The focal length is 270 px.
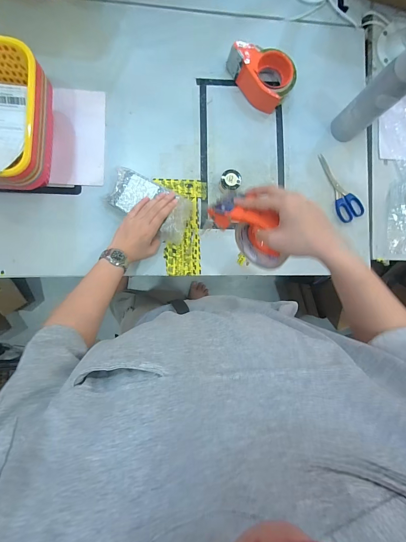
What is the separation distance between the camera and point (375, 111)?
533 mm

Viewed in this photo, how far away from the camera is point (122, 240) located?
0.525 metres

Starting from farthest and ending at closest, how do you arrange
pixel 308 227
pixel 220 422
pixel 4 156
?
1. pixel 4 156
2. pixel 308 227
3. pixel 220 422

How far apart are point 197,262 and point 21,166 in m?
0.357

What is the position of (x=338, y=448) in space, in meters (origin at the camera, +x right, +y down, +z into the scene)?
(0.086, 0.113, 0.172)

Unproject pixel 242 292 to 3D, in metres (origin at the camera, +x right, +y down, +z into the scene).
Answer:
(0.195, 0.109, 1.345)

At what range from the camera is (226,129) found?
2.031ft

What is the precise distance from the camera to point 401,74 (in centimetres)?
45.9

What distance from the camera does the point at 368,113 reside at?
21.43 inches

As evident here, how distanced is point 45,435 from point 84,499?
65 millimetres

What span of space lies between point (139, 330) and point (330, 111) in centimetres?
67.5

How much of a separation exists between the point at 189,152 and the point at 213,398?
1.782 feet

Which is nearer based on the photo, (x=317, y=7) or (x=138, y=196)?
(x=138, y=196)

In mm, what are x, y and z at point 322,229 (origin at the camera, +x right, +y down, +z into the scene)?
(142, -49, 320)

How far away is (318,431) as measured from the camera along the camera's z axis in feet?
0.598

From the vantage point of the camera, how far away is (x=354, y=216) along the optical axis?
2.082 feet

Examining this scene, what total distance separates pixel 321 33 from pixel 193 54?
0.312 meters

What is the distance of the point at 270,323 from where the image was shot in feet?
0.989

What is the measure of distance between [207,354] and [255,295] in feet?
3.693

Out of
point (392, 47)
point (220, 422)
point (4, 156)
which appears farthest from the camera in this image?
point (392, 47)

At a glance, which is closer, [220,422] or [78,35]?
[220,422]

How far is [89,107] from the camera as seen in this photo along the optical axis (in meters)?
0.584

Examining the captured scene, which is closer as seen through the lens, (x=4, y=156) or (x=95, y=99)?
(x=4, y=156)
